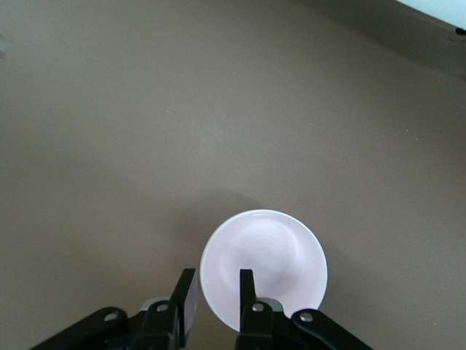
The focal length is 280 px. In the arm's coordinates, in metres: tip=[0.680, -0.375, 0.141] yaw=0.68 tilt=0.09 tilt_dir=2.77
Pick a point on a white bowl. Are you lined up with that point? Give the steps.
White bowl: pixel (267, 242)
Where the gripper would land: (231, 236)
Error right in the picture ≈ 0.039 m
Error up in the picture ≈ -0.009 m
Picture right, in the arm's axes = (cos(yaw), sin(yaw)) = (cos(0.68), sin(0.68)) = (0.778, 0.629)
Picture up, in the arm's axes = (-sin(yaw), cos(yaw)) = (-0.629, 0.778)
Move = error right · picture right + error up · picture up = 0.039 · (0.778, 0.629) + (-0.009) · (-0.629, 0.778) = (0.036, 0.018) m
Goal = tip + move = (0.680, -0.375) + (0.036, 0.018) = (0.716, -0.357) m
Length of the move = √(0.036² + 0.018²) = 0.040 m
Lined up (within 0.02 m)? 0.040 ≥ 0.02, so no
